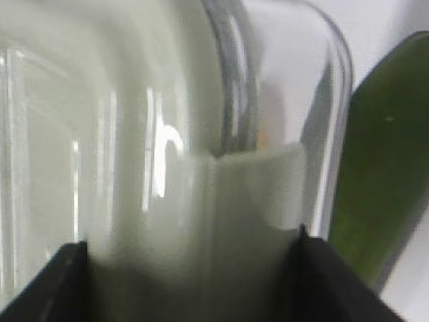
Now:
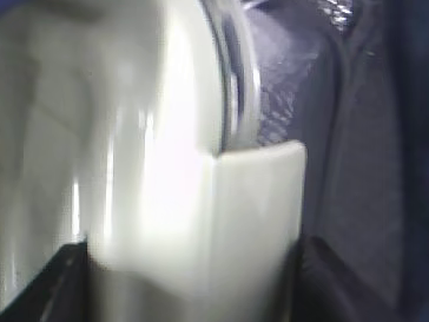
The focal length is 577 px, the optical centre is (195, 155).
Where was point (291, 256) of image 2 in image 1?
on the gripper
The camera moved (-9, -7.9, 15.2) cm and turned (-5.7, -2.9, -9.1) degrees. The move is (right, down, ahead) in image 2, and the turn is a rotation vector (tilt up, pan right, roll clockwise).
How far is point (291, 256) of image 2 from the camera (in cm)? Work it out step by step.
Match in image 1: it moves with the camera, so can't triangulate
Estimated depth ≈ 10.7 cm
